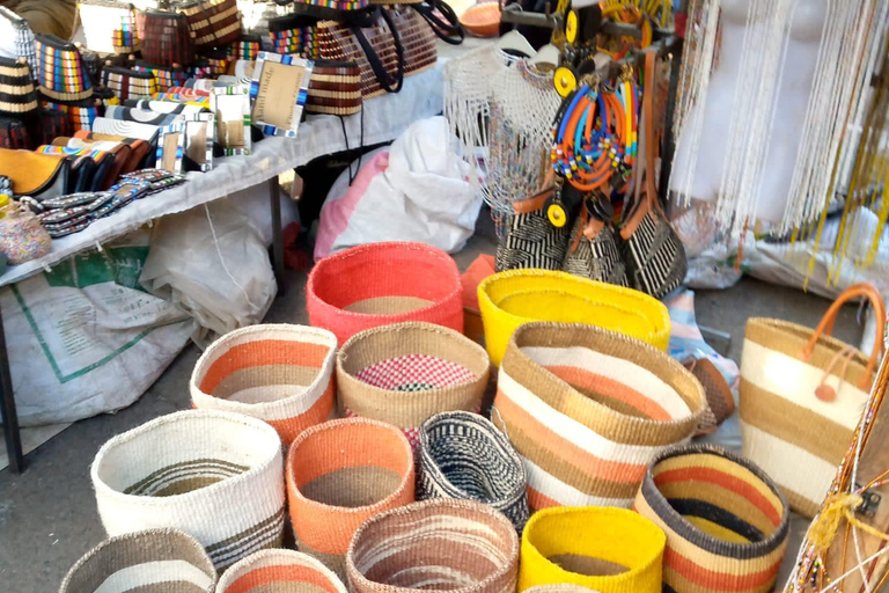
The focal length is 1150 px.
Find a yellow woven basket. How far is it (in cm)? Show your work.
Pixel: (566, 307)
Endpoints: (478, 300), (668, 314)
Size in pixels = sqrt((668 - 478)**2 + (314 - 300)**2) = 191 px
Physical size ~ 38.9 cm
Distance = focal length * physical size / size in pixels = 1150 * 38.9 / 191 = 234.2 cm
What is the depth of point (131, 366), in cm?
285.0
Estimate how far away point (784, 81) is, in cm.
184.1
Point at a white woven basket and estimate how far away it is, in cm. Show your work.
Pixel: (197, 482)
Endpoints: (90, 470), (283, 491)
Size in pixels = sqrt((283 - 90)**2 + (491 - 470)**2) = 194 px
Physical size ~ 32.3 cm
Distance = focal length * physical size / size in pixels = 1150 * 32.3 / 194 = 191.5 cm
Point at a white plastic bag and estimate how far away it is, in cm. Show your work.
Pixel: (403, 196)
Endpoints: (317, 234), (468, 168)
Size in pixels = sqrt((468 - 317)**2 + (234 - 168)**2) = 165 px
Physical size ~ 48.7 cm
Distance = focal length * physical size / size in pixels = 1150 * 48.7 / 165 = 339.4 cm
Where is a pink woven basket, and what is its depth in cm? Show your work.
Pixel: (384, 288)
Endpoints: (306, 294), (458, 283)
Size in pixels = sqrt((458 - 306)**2 + (294 - 283)**2) = 152 px
Physical size ~ 33.1 cm
Distance = focal length * physical size / size in pixels = 1150 * 33.1 / 152 = 250.4 cm
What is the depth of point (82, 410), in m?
2.753
